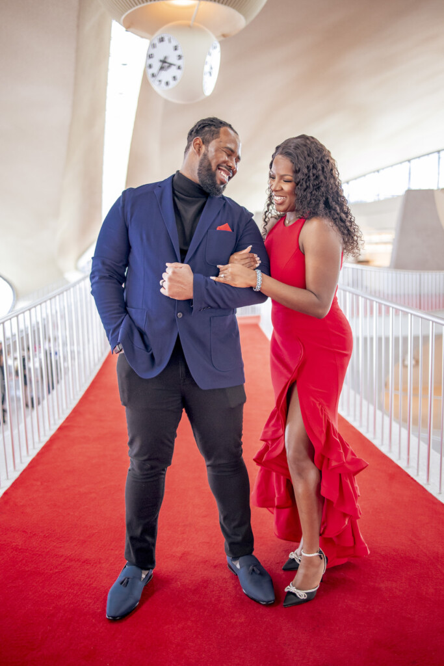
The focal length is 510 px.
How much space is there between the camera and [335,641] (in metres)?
1.67

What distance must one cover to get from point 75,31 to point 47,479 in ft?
21.7

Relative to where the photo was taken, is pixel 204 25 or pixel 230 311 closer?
pixel 230 311

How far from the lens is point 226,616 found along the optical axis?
1795mm

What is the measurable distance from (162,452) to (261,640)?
0.70 meters

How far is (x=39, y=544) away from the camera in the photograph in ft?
7.40

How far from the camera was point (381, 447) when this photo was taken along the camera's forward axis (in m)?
3.38

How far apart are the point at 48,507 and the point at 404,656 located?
1768mm

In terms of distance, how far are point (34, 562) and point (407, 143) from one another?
862 inches

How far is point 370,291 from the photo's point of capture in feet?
45.4

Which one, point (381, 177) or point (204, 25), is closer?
point (204, 25)

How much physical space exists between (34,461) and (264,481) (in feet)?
5.57

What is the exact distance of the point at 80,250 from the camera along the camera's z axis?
16234 mm

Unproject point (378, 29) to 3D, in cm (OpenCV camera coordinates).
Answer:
(311, -605, 1017)

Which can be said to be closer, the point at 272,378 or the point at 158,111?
the point at 272,378

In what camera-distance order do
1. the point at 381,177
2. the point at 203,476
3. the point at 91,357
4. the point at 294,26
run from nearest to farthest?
the point at 203,476 → the point at 91,357 → the point at 294,26 → the point at 381,177

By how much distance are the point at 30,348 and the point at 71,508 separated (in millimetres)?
1450

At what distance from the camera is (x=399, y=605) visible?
1.84m

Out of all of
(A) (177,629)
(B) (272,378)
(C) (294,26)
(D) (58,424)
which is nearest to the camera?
(A) (177,629)

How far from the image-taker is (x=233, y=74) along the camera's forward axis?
1024 centimetres

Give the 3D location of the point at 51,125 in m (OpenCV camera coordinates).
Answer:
(-3.07, -3.72, 9.16)

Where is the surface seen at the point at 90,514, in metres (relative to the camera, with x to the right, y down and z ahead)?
(-0.65, 0.90, 2.52)

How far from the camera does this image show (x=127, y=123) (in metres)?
12.0
